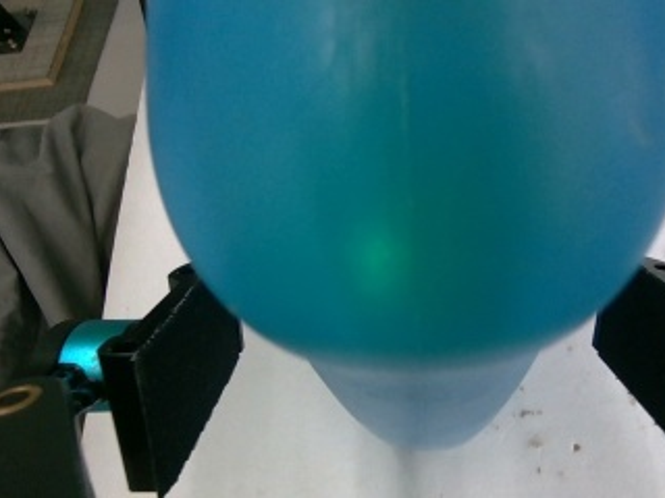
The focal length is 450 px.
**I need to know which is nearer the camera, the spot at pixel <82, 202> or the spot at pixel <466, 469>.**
the spot at pixel <466, 469>

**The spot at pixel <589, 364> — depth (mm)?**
173 mm

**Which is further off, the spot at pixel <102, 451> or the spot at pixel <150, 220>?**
the spot at pixel <150, 220>

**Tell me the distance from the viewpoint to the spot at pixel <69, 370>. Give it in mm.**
72 mm

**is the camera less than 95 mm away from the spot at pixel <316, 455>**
no

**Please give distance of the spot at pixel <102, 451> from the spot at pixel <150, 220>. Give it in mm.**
110 mm

